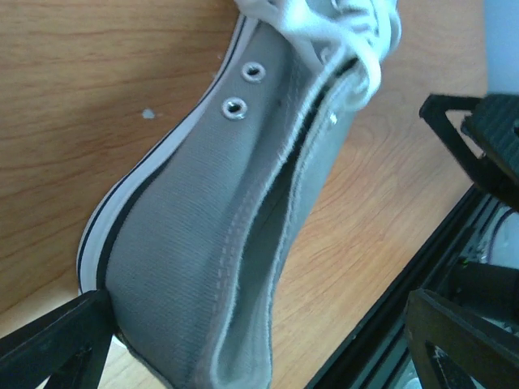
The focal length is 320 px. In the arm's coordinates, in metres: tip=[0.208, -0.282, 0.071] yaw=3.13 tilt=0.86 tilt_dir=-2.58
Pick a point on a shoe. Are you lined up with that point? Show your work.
Shoe: pixel (186, 242)
Where the gripper would land if lowered vertically: (252, 307)
Gap right in the picture ≈ -0.015 m
Gap up in the picture ≈ 0.020 m
Picture right, in the arm's axes = (cos(yaw), sin(yaw)) = (cos(3.13), sin(3.13)) = (-1.000, 0.012)
Picture up, in the arm's axes = (-sin(yaw), cos(yaw)) = (-0.012, -1.000)
Move = gap right * picture right + gap up * picture up = -0.015 * (-1.000, 0.012) + 0.020 * (-0.012, -1.000) = (0.015, -0.020) m
Target = tip + move = (0.208, -0.282) + (0.015, -0.020) = (0.223, -0.302) m
Distance to move = sqrt(0.015^2 + (-0.020)^2) = 0.025 m
Lined up (within 0.02 m)? 0.025 >= 0.02, so no
